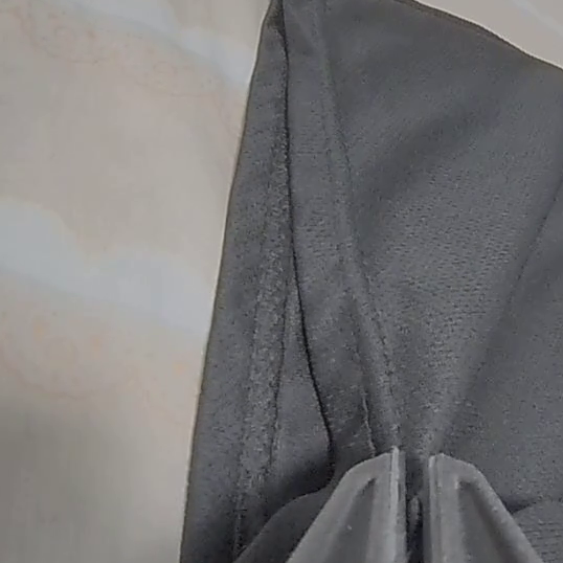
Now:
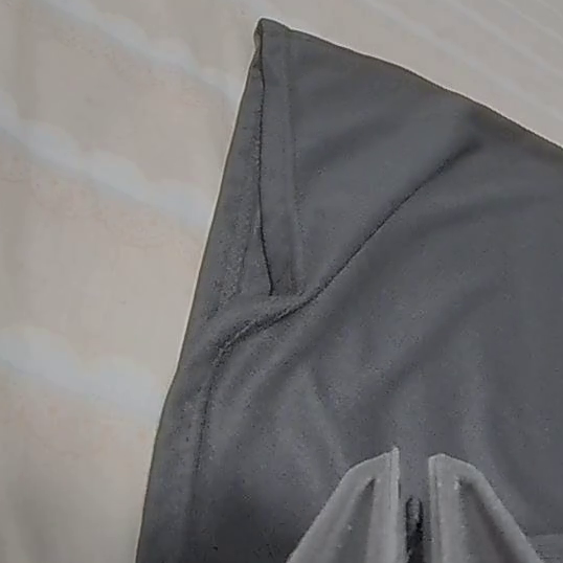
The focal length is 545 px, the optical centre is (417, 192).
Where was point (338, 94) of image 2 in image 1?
[401, 67]
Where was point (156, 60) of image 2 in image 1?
[105, 14]
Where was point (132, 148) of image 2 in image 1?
[54, 181]
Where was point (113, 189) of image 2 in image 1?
[17, 272]
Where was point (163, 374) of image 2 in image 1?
out of view
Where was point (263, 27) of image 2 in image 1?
out of view
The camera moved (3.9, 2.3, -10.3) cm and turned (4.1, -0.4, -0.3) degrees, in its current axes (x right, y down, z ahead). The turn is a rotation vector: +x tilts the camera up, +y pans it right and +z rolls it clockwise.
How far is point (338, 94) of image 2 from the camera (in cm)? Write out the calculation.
Same point in image 1: (401, 67)
Lens distortion: small
With the camera's turn undone = (401, 67) rotated by (-4.1, 0.4, 0.3) degrees = (406, 107)
Shift in x = 406 - 338 = 68 px
Pixels from centre = 406 - 417 = -11 px
Depth = (focal length · move right - pixels from centre · move ahead) / shift = (545 · 3.9 - (-11) · (-10.3)) / 68 = (2125.5 - 113.3) / 68 = 2012.2 / 68 = 29.6 cm
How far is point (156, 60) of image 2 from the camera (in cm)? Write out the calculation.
Same point in image 1: (105, 14)
Lens distortion: too large to triangulate
Depth ≈ 24.2 cm
